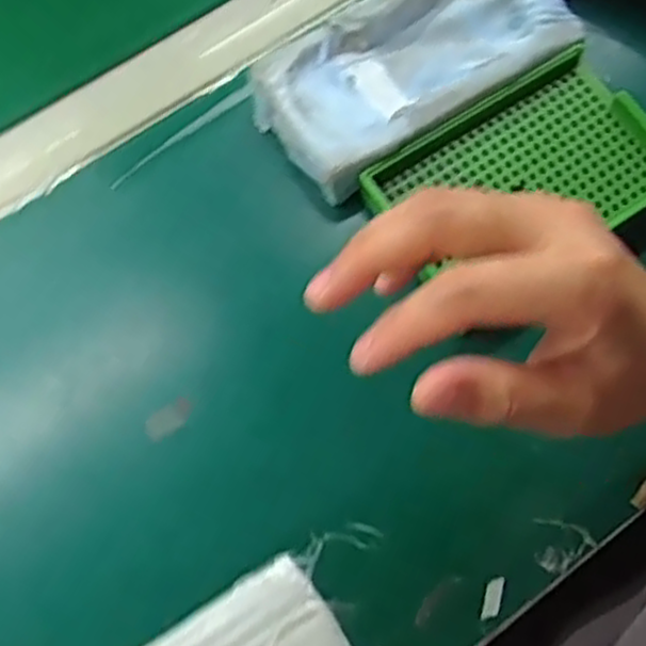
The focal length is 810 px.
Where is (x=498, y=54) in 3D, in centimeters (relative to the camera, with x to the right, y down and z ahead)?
(9.1, -13.9, 40.3)

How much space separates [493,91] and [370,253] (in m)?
0.195

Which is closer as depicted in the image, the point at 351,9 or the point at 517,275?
the point at 517,275

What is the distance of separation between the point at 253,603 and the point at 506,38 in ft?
0.977

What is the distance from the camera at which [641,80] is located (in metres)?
0.422

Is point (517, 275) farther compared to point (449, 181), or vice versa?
point (449, 181)

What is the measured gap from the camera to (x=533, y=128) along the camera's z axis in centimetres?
40.1

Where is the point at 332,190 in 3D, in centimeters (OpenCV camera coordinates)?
(0.5, -6.6, 39.5)

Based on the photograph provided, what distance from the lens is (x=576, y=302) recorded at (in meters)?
0.225

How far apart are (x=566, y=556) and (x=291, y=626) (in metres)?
0.123

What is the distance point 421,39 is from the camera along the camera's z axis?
0.414 m

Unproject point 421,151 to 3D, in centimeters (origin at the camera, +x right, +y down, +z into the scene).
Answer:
(4.9, -8.6, 39.5)

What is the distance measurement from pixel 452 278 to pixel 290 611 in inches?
7.83

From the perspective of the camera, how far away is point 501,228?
237mm

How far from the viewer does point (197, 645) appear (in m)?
0.366

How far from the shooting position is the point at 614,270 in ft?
0.739

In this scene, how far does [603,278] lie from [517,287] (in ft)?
0.079

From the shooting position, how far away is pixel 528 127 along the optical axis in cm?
40.2

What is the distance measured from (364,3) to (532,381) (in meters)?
0.259

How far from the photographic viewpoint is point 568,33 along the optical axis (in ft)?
1.309
